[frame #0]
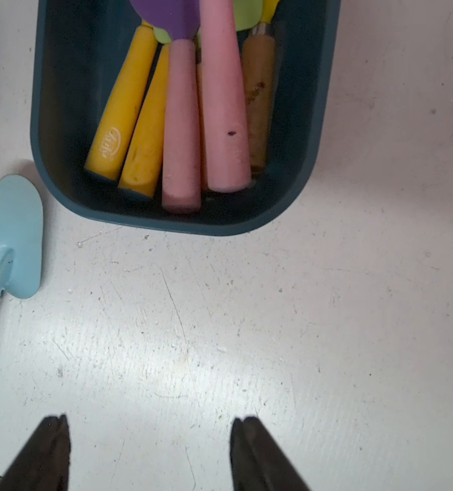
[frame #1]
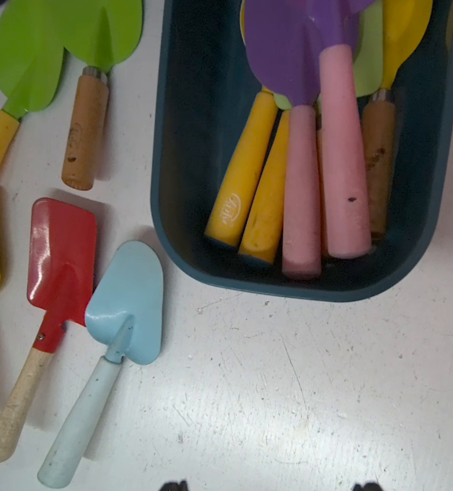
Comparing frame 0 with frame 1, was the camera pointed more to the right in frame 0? Yes
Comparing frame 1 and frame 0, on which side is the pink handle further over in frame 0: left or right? Left
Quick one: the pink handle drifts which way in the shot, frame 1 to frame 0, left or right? Left
